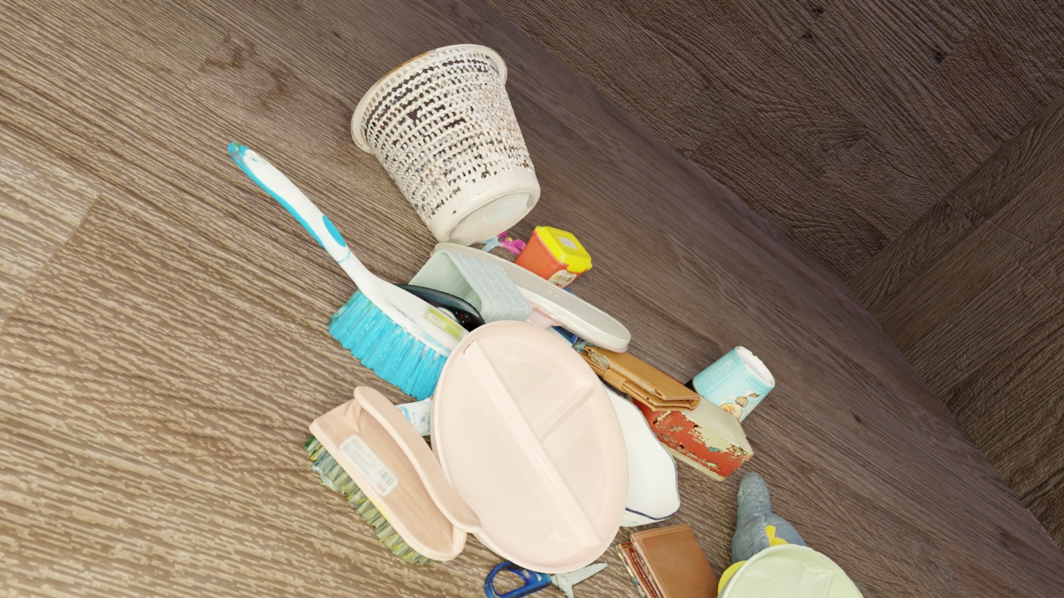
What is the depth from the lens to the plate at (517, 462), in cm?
68.9
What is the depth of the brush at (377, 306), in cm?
69.5
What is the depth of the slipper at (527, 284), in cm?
95.7
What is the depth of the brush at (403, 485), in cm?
57.9
